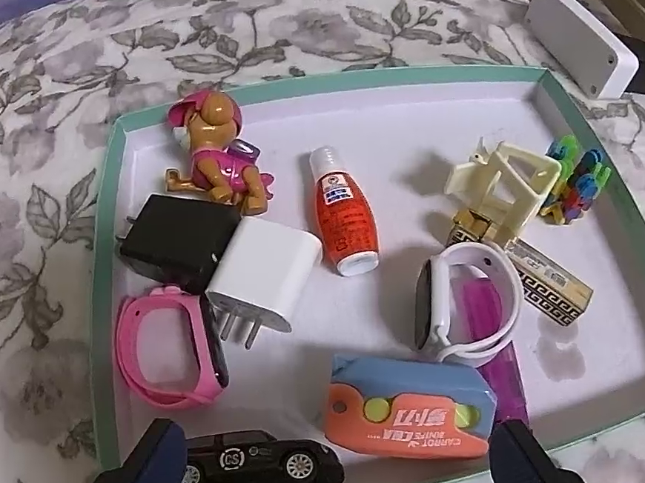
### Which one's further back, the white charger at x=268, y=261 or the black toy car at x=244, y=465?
white charger

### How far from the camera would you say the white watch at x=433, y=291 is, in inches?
7.5

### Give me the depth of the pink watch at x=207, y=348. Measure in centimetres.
19.4

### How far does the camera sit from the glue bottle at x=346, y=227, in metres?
0.218

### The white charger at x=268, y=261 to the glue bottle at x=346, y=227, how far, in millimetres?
42

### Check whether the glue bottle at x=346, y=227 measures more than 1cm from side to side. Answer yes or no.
Yes.

